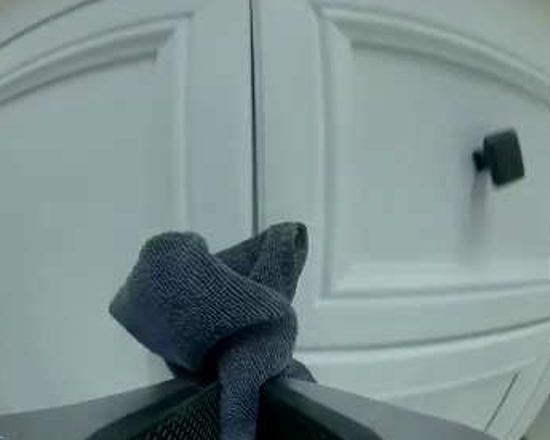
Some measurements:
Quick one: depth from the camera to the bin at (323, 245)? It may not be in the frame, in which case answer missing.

missing

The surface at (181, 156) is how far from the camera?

11.1 cm

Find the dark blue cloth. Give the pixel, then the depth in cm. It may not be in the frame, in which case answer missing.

(218, 325), 8.0 cm

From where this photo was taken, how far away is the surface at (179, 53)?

10.5 cm

